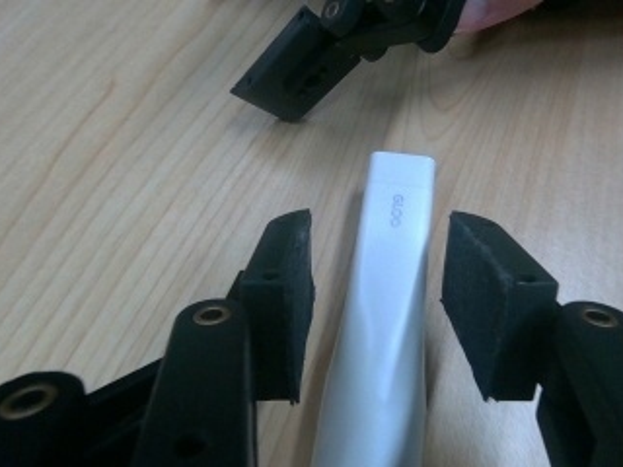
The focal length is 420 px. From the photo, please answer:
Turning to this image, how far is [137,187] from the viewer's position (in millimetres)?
152

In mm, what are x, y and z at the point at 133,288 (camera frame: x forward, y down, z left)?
(133, 17, 54)

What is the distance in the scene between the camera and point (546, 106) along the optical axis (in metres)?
0.15

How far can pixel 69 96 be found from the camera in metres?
0.18

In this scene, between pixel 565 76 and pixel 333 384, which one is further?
pixel 565 76

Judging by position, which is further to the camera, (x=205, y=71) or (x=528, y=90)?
(x=205, y=71)

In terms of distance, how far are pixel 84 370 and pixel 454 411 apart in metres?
0.10

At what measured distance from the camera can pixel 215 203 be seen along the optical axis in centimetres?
14.5

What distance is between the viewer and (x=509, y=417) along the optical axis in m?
0.10

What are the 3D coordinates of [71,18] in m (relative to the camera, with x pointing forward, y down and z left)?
(0.201, -0.099, 0.110)

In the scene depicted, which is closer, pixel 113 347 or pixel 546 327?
pixel 546 327

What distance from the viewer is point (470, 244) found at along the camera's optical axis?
3.29 inches

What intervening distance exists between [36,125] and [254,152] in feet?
0.29

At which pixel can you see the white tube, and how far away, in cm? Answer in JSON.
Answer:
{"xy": [386, 322], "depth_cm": 9.7}

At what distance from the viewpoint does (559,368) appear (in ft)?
0.21

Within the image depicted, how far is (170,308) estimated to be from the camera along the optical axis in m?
0.13

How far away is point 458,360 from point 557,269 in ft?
0.14
